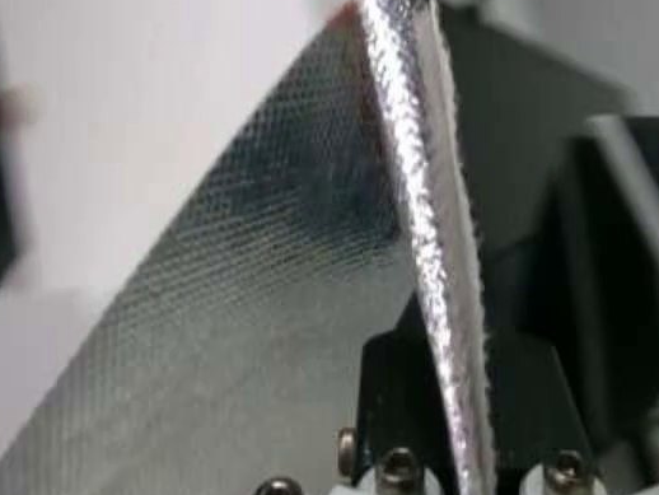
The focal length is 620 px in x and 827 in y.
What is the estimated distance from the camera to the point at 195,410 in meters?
0.17

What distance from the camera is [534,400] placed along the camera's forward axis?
10.8 centimetres

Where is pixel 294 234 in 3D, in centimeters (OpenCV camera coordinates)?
(-0.9, -0.2, 16.7)

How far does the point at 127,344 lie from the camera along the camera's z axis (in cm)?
16.2

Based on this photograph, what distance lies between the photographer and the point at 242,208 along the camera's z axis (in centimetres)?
16.3

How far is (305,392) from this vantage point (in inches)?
7.00

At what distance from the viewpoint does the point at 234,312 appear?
0.17 meters

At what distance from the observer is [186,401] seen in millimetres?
168

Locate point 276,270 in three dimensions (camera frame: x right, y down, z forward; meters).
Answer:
(-0.014, 0.005, 0.169)

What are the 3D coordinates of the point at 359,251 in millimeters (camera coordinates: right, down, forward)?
(8, 1, 169)

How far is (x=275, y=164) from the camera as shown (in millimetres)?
161

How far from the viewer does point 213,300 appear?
16.6cm
